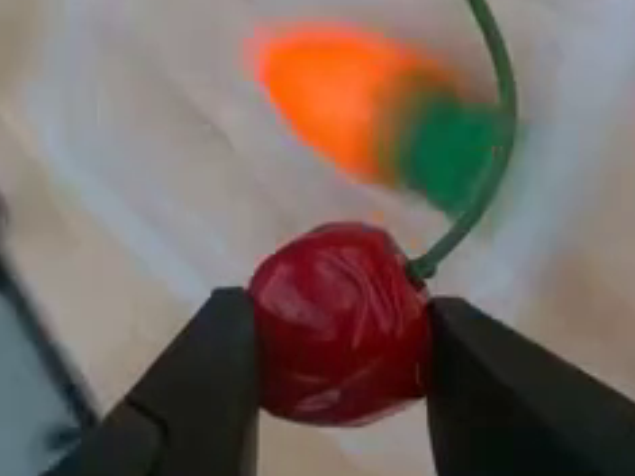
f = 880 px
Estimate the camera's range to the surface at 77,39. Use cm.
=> 37.4 cm.
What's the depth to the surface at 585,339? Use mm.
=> 235 mm, roughly.
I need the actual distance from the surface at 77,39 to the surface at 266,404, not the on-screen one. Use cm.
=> roughly 30.5 cm
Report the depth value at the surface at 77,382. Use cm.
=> It's roughly 40.5 cm from the lens.
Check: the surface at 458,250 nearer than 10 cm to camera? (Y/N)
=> N
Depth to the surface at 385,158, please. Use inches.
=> I'd estimate 8.8 in.
